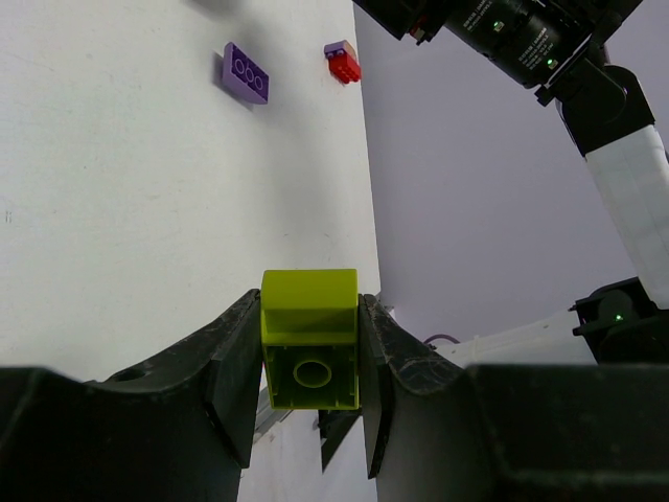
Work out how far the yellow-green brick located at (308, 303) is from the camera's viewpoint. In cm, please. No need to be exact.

Looks like 13cm.

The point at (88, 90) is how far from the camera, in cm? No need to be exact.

It's roughly 27cm from the lens.

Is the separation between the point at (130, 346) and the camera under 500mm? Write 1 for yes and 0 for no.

1

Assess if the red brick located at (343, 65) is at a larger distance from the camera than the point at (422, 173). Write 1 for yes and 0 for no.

0

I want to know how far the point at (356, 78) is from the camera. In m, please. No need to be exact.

Looks like 0.68m.

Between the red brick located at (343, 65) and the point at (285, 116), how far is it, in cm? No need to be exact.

About 19cm.

